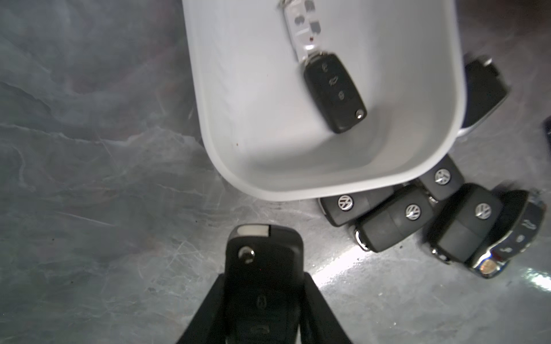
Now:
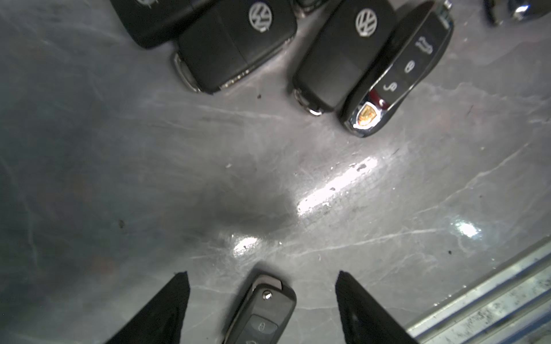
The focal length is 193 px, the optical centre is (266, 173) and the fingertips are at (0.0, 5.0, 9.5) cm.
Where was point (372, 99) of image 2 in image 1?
[492, 257]
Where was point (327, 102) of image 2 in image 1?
[457, 257]
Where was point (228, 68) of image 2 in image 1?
[391, 239]
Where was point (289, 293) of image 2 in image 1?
out of view
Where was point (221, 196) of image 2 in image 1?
[374, 316]
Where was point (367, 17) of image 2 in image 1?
[483, 208]
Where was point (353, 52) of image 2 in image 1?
[475, 228]
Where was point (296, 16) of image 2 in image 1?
[432, 206]
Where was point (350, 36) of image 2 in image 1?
[472, 219]
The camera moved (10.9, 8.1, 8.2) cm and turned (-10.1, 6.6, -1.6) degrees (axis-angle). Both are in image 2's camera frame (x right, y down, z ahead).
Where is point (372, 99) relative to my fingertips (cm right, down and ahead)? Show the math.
Match in image 1: (492, 257)
Lens distortion: small, but non-square pixels can throw off triangulation
Depth ≈ 11.1 cm
Right of the camera ≈ 6.2 cm
Down from the camera ≈ -4.0 cm
Offset = (right, down, depth) − fingertips = (6.2, -4.0, 11.1) − (0.0, 5.0, 9.5) = (6.2, -9.0, 1.6) cm
If I closed now, would that point be between the fingertips? no
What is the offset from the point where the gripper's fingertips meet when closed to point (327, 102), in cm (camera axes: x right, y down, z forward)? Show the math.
Match in image 1: (457, 257)
Lens distortion: small, but non-square pixels can throw off triangulation
Depth ≈ 10.9 cm
Right of the camera ≈ 3.5 cm
Down from the camera ≈ -3.8 cm
Offset = (right, down, depth) − fingertips = (3.5, -3.8, 10.9) − (0.0, 5.0, 9.5) = (3.5, -8.8, 1.4) cm
If I closed now, would that point be between the fingertips? no
